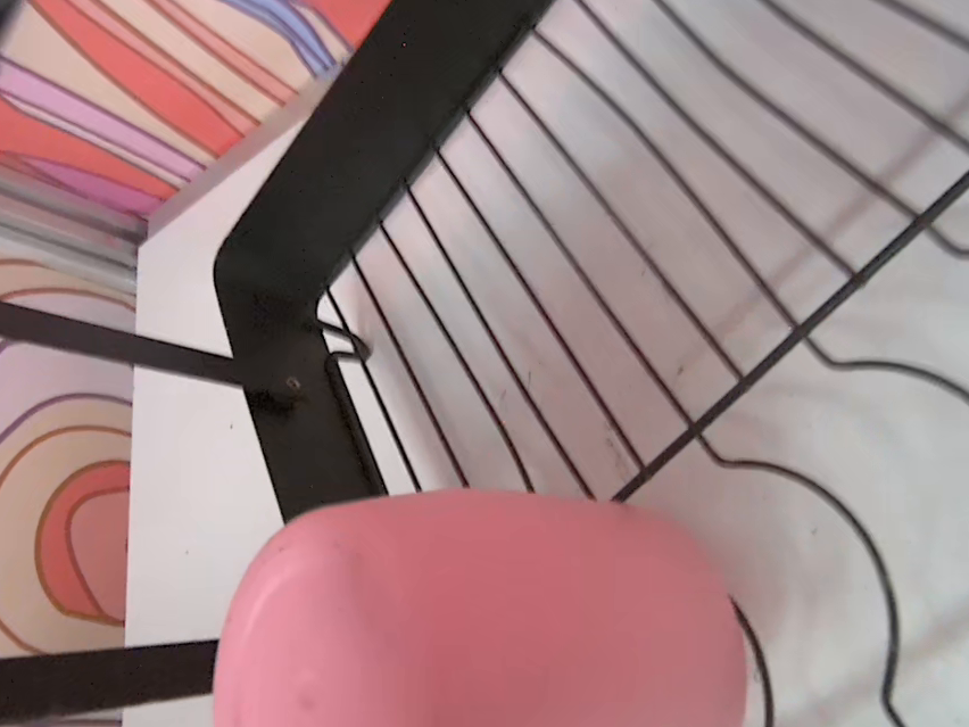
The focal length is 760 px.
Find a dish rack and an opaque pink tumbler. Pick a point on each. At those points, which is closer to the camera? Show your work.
Dish rack: at (845, 196), depth ≈ 19.2 cm
Opaque pink tumbler: at (481, 679), depth ≈ 12.1 cm
Compare the depths: 12.1 < 19.2
Answer: opaque pink tumbler
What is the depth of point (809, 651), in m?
0.181
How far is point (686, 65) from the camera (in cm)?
23.0
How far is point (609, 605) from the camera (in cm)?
15.0
